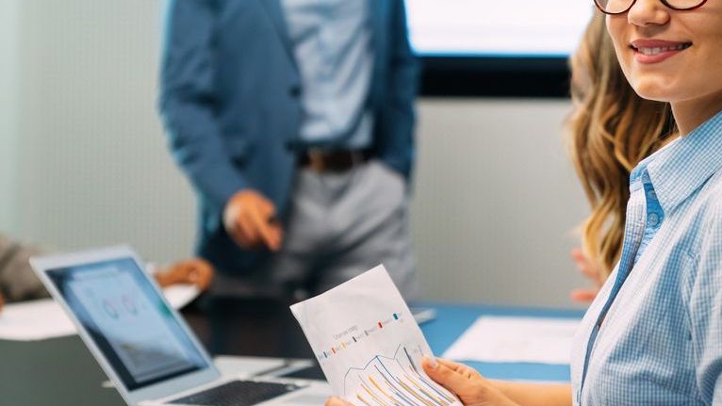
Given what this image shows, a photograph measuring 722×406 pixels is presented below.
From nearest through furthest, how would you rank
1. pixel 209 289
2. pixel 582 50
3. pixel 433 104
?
pixel 582 50 < pixel 209 289 < pixel 433 104

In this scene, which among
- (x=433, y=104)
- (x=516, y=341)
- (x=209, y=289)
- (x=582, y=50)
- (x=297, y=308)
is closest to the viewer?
(x=297, y=308)

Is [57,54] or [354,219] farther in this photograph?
[57,54]

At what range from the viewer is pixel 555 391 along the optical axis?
1669mm

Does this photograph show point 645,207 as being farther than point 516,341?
No

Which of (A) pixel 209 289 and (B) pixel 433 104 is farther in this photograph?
(B) pixel 433 104

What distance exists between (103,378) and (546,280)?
2.64m

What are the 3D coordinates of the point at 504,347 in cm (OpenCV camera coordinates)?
(26, 26, 249)

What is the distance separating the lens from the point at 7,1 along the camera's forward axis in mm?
4879

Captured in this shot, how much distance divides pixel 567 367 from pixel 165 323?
0.67 meters

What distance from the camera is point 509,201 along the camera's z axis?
4624 millimetres

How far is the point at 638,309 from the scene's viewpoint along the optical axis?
124cm

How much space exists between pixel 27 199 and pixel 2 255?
1.87 meters

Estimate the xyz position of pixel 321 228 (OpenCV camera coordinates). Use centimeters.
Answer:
(-10, 7, 363)

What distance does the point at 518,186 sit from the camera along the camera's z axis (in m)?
4.61

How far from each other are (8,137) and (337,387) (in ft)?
12.8

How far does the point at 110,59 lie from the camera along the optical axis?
484 centimetres

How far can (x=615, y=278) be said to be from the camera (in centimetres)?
134

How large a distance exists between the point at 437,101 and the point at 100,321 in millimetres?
2709

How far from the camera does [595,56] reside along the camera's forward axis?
2120 millimetres

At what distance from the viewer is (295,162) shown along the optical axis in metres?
3.69

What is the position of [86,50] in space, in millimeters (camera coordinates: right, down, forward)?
(-974, -541, 4846)

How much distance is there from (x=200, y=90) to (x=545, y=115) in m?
1.38
